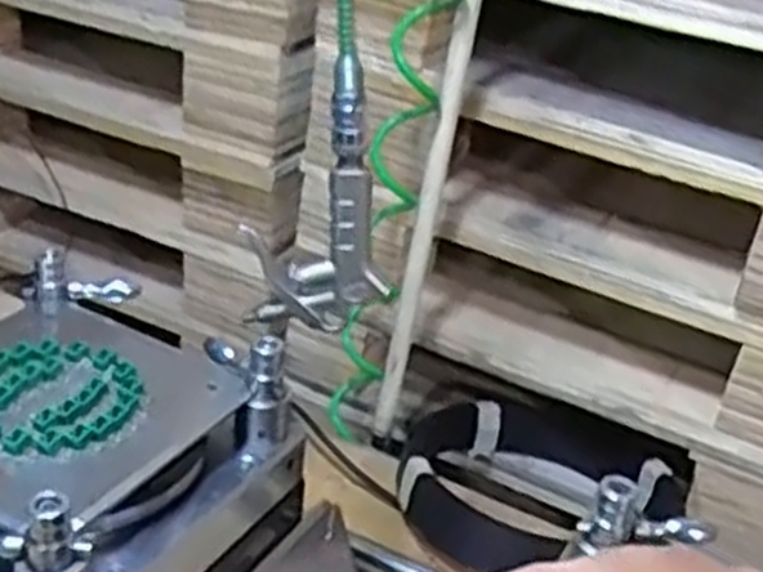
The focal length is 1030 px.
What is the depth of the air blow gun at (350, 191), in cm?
64.0
